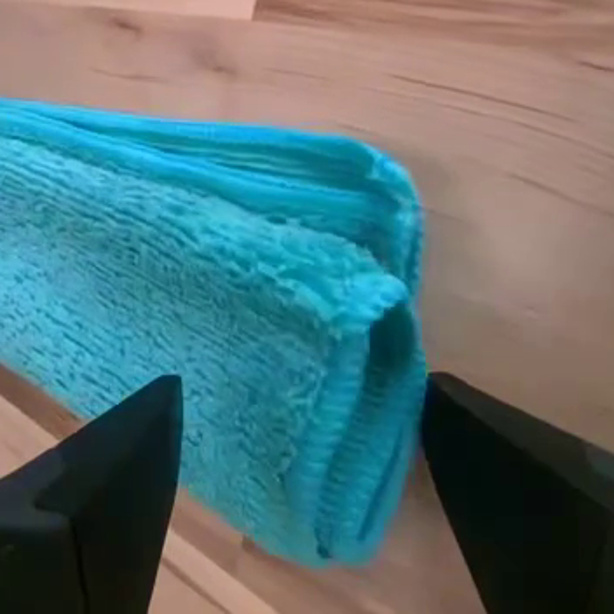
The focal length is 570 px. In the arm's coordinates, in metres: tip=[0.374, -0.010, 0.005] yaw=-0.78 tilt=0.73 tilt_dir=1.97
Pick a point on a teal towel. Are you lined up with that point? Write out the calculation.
Teal towel: pixel (133, 248)
Spot straight below the gripper: (311, 397)
Gap right in the picture ≈ -0.052 m
Gap up in the picture ≈ 0.029 m
Picture right, in the arm's axes = (cos(yaw), sin(yaw)) = (cos(-0.78), sin(-0.78)) = (0.711, -0.703)
Picture up, in the arm's axes = (-sin(yaw), cos(yaw)) = (0.703, 0.711)
Move = gap right × picture right + gap up × picture up = -0.052 × (0.711, -0.703) + 0.029 × (0.703, 0.711) = (-0.017, 0.057) m
Target = tip + move = (0.374, -0.010) + (-0.017, 0.057) = (0.357, 0.047) m
Distance to move = √((-0.017)² + 0.057²) = 0.059 m
Lined up (within 0.02 m)? 0.059 ≥ 0.02, so no
